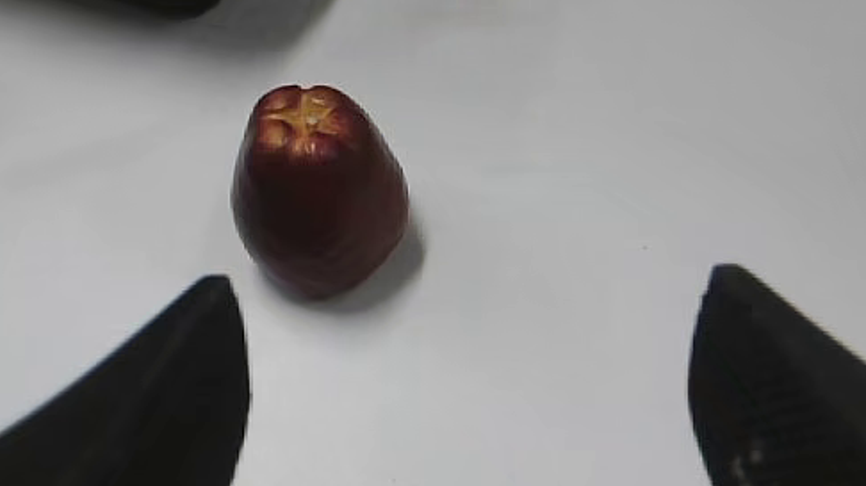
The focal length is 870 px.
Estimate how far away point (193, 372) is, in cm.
9.9
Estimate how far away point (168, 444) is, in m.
0.09
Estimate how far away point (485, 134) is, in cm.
42.9
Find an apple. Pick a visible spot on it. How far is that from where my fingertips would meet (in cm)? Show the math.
Where the fingertips would meet: pixel (476, 344), depth ≈ 12.1 cm
Apple: pixel (318, 193), depth ≈ 32.6 cm
Forward = object depth - fingertip depth = 32.6 - 12.1 = 20.5 cm
Right of the fingertips ≈ -6.1 cm
Down from the fingertips ≈ -1.4 cm
Distance = sqrt(forward^2 + right^2 + down^2) = sqrt(20.5^2 + (-6.1)^2 + (-1.4)^2) = 21.4 cm
